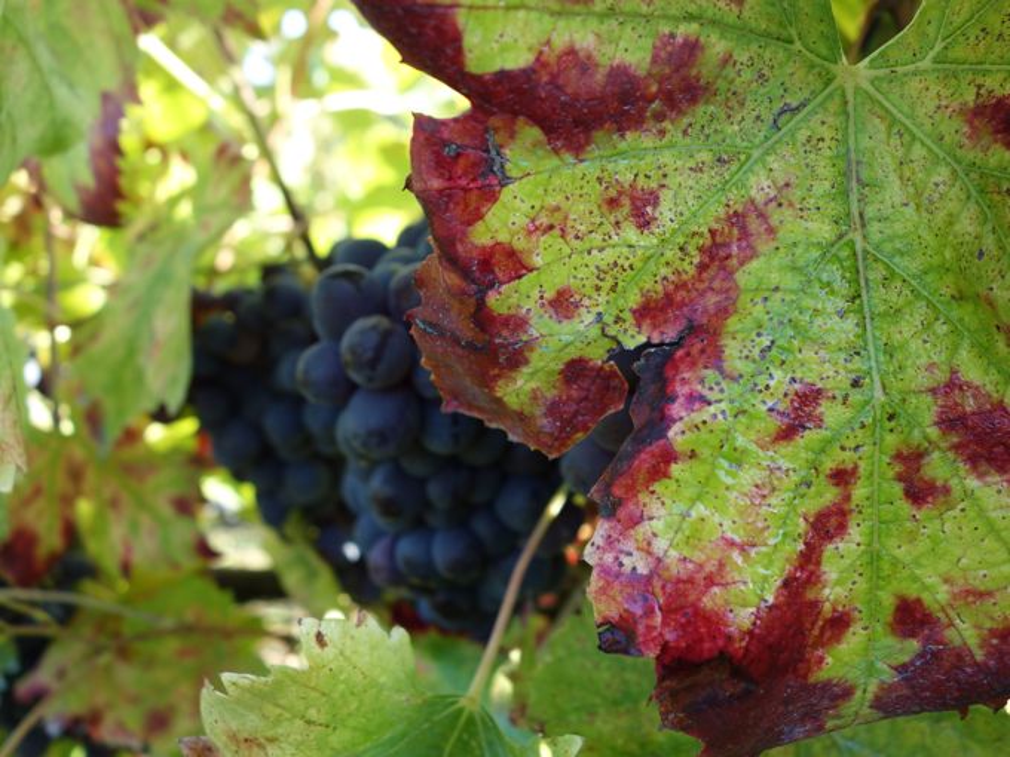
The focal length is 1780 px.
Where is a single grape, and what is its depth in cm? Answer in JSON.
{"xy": [339, 300], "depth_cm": 35.2}
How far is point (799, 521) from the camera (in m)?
0.26
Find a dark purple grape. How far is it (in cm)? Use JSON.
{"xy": [376, 352], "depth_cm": 34.4}
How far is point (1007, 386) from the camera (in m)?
0.27
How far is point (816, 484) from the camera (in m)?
0.26
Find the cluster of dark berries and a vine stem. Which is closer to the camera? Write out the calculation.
Cluster of dark berries: at (372, 438), depth ≈ 34.9 cm
Vine stem: at (265, 144), depth ≈ 41.4 cm
Depths: 34.9 < 41.4
Answer: cluster of dark berries
